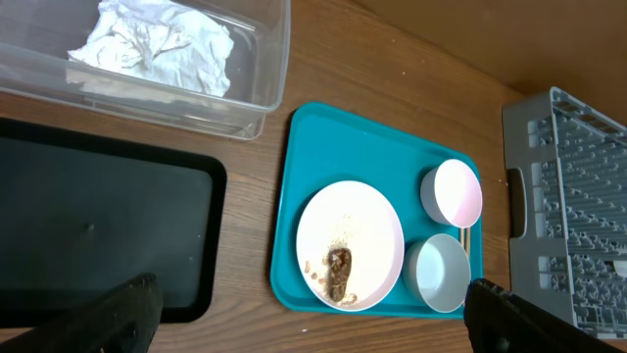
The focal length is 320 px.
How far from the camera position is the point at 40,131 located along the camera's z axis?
334 mm

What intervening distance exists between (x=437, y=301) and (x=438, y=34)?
50.8 cm

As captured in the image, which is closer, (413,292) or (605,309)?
(413,292)

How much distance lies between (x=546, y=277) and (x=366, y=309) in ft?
1.228

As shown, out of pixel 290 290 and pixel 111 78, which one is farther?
pixel 290 290

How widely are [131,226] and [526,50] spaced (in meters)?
0.781

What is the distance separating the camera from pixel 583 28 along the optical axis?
585mm

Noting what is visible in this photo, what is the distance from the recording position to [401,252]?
50.2 centimetres

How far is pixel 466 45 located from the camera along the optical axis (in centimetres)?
66.2

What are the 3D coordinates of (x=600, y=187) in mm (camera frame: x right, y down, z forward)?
(680, 25, 750)

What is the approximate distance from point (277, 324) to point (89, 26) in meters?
0.438

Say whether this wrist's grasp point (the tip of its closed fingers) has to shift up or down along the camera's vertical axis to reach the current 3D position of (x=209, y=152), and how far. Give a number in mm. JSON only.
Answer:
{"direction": "up", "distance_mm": 67}

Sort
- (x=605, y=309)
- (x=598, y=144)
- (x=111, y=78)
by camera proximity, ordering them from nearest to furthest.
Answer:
(x=111, y=78)
(x=605, y=309)
(x=598, y=144)

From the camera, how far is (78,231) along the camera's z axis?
33.8 cm

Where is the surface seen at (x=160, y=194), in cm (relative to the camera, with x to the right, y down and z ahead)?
(-18.5, 2.1, 38.0)

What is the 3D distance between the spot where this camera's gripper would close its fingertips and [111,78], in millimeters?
317

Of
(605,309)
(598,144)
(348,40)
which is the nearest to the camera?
(348,40)

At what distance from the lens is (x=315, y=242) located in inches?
17.83

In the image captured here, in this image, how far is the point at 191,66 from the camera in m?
0.380

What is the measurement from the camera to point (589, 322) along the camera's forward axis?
0.641 meters

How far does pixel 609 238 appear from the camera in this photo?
72.7 centimetres

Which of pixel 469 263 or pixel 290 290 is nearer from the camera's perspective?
pixel 290 290

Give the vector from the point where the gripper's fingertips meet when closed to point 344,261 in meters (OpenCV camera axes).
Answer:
(0.043, 0.086, 0.359)

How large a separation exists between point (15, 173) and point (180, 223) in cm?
16.9

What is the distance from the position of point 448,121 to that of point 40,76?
642 millimetres

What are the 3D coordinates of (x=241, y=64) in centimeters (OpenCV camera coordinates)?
(-10.7, -16.5, 46.3)

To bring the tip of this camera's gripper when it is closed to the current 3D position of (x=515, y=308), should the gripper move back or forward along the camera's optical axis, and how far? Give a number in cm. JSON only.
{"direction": "back", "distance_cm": 2.2}
